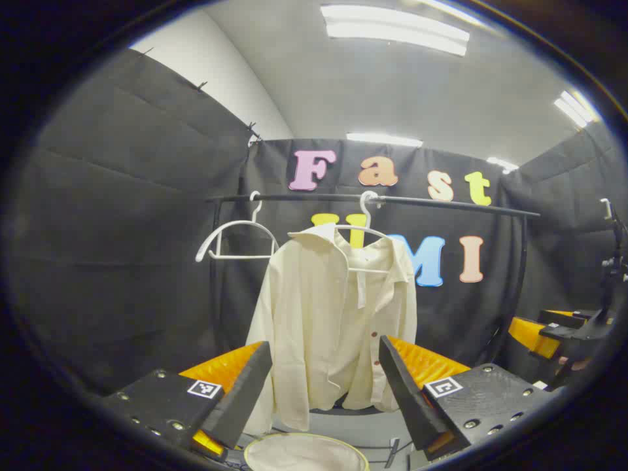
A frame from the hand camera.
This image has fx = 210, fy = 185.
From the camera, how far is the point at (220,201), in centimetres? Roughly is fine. 62
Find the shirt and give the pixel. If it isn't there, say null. (330,320)
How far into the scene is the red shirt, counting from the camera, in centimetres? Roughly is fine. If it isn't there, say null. null
